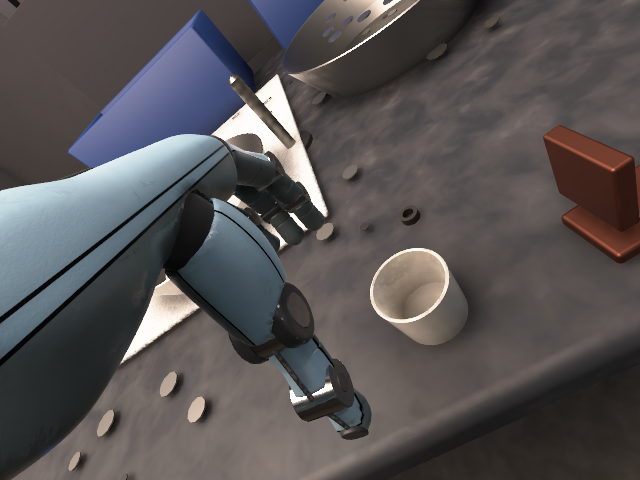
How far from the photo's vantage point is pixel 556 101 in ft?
1.109

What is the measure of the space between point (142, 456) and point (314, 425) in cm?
24.3

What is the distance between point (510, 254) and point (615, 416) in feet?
2.438

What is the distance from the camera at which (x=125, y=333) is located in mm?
69

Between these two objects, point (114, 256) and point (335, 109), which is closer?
point (114, 256)

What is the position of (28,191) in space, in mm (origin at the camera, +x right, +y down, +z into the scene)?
(-55, -9, 67)

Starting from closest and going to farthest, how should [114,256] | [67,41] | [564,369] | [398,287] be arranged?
[114,256] → [564,369] → [398,287] → [67,41]

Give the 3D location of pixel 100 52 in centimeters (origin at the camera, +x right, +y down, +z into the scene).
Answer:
(-74.5, -63.7, 120.9)

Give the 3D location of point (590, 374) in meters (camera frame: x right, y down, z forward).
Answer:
(0.167, 0.083, 0.219)

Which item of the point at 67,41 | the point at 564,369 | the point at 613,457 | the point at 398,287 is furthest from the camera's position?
the point at 67,41

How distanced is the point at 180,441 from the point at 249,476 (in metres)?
0.117

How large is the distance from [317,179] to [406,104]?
16.1 centimetres

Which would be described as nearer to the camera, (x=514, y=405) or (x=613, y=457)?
(x=514, y=405)

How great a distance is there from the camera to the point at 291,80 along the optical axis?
2.848ft

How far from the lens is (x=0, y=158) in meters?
2.087

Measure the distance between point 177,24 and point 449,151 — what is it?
1202 millimetres

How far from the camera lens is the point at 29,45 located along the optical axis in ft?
3.812

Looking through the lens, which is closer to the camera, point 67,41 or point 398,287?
point 398,287

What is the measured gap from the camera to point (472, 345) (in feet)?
0.842

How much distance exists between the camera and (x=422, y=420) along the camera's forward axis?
248 millimetres

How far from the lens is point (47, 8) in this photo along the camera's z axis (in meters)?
1.113

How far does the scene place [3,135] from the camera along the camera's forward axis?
2015 mm

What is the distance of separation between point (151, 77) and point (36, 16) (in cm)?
62.2
